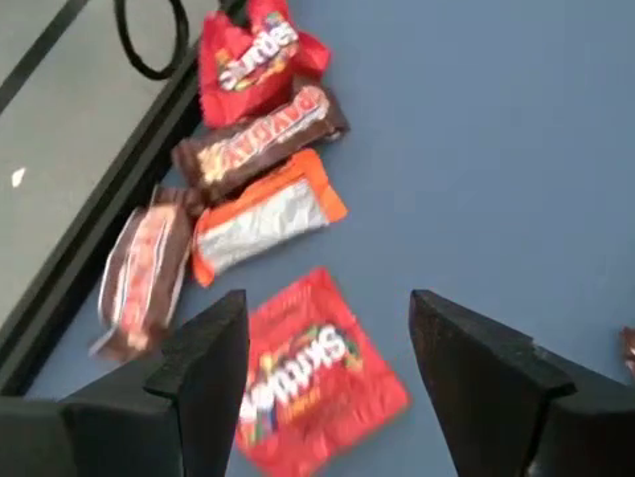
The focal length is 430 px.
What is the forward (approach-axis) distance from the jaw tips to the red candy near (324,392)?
5.6 centimeters
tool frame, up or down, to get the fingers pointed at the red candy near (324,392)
down
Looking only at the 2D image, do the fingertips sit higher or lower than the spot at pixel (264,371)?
higher
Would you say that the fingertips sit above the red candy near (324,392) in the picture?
yes
